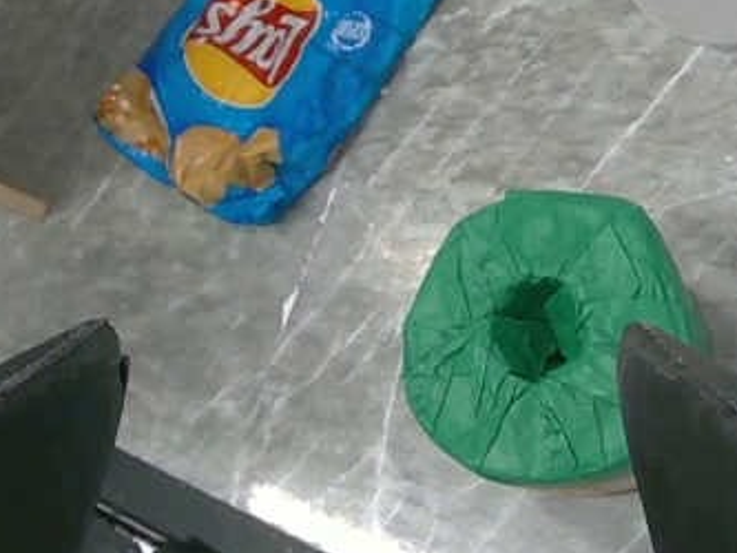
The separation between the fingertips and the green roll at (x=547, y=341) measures 205 mm.
